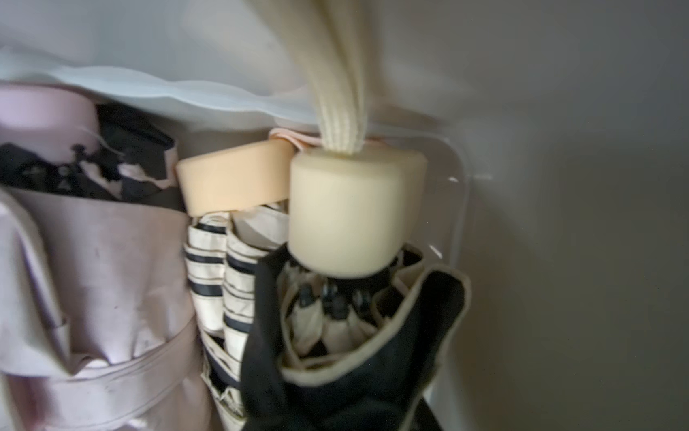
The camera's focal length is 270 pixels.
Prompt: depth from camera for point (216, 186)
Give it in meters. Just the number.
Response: 0.113

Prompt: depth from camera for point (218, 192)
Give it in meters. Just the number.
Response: 0.113

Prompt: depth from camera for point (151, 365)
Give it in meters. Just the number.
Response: 0.111

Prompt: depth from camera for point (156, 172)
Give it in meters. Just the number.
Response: 0.115

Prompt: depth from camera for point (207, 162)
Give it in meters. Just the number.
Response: 0.111

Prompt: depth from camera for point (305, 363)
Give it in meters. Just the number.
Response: 0.060

